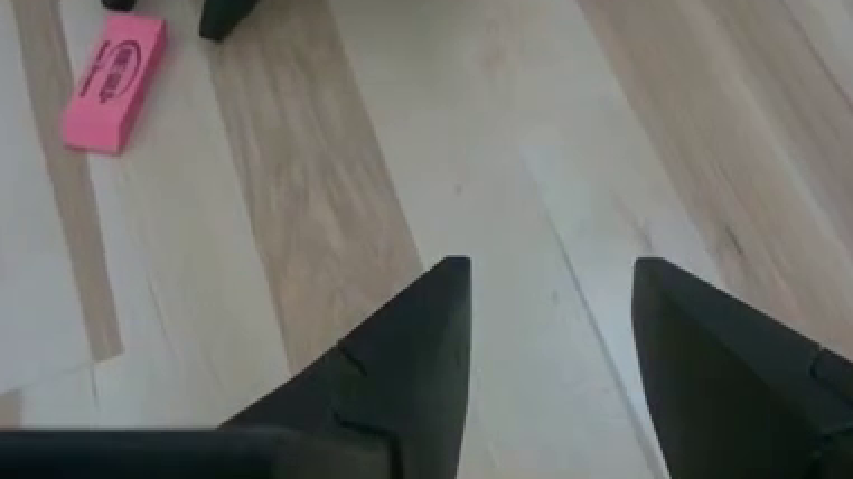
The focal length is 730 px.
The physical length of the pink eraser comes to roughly 4.9 centimeters.
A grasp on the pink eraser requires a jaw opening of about 2.0 centimeters.
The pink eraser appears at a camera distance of 23.5 centimeters.
